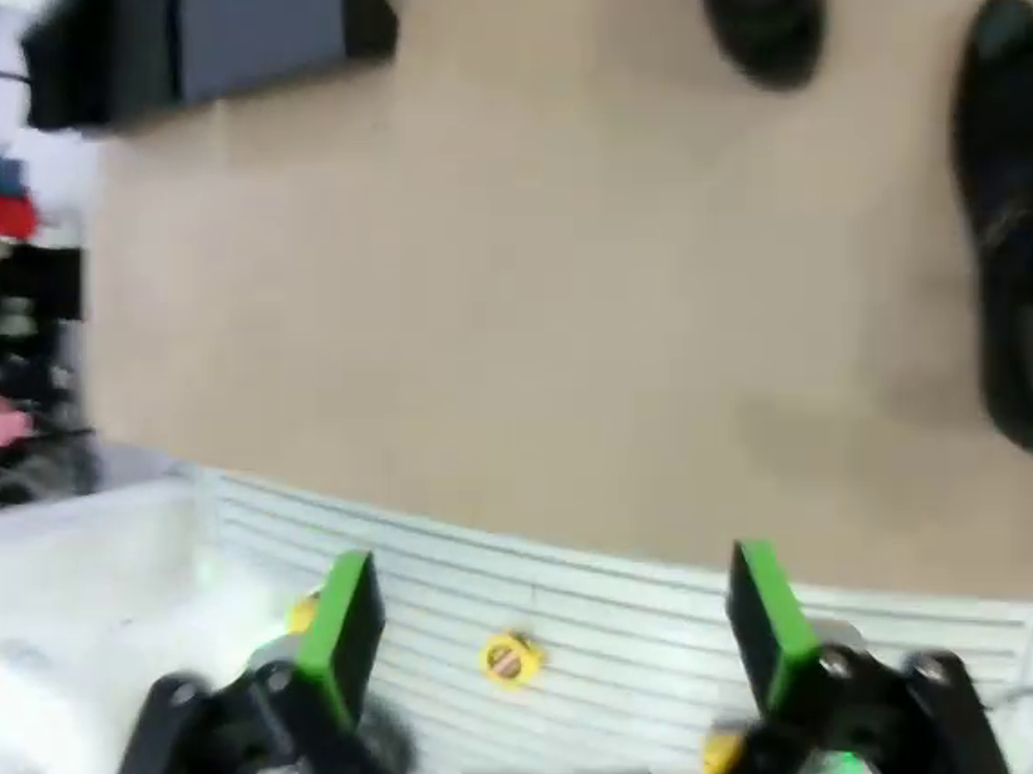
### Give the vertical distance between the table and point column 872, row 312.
Its height is 0.0 cm.

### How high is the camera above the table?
It's 41.7 cm up.

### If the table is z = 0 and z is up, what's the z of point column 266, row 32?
Its height is 6.9 cm.

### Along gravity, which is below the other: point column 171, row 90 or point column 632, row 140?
Point column 632, row 140 is lower.

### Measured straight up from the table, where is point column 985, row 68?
Its height is 3.1 cm.

